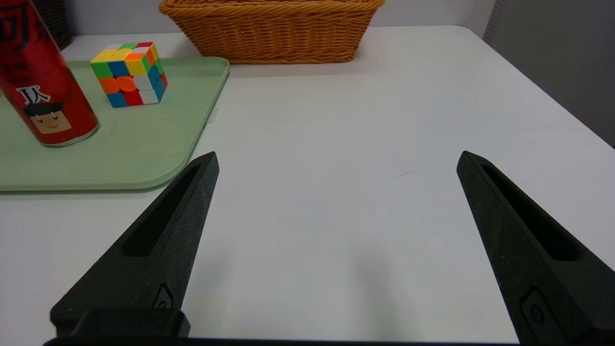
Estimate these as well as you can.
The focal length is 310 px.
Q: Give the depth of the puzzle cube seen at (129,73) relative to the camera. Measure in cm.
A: 34.3 cm
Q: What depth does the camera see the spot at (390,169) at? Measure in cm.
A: 27.4 cm
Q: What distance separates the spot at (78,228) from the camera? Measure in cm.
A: 23.2 cm
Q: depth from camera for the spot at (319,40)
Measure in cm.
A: 42.2 cm
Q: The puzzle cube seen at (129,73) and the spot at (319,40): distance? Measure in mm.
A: 239 mm
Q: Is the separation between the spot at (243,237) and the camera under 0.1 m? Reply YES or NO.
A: NO
